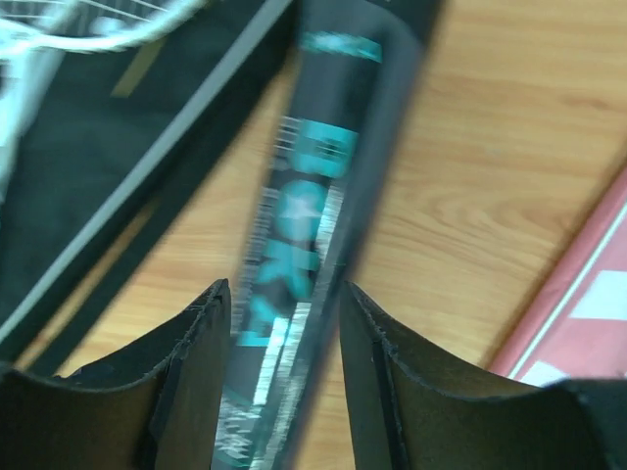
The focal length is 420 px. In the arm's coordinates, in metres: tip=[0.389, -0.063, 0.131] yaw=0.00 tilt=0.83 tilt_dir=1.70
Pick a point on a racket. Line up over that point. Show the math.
Racket: pixel (365, 36)
Spot straight below the gripper: (299, 269)
Offset right in the picture ≈ 0.028 m
Offset up in the picture ≈ 0.103 m
Picture right, in the arm's axes = (cos(yaw), sin(yaw)) = (cos(0.00), sin(0.00)) = (1.000, 0.000)
Picture up, in the arm's axes = (-sin(yaw), cos(yaw)) = (0.000, 1.000)
Move = offset right × picture right + offset up × picture up = 0.028 × (1.000, 0.000) + 0.103 × (0.000, 1.000) = (0.028, 0.103) m
Target = tip + move = (0.389, -0.063) + (0.028, 0.103) = (0.417, 0.040) m
Distance to move = √(0.028² + 0.103²) = 0.107 m
Already lined up (within 0.02 m)? 0.107 ≥ 0.02, so no
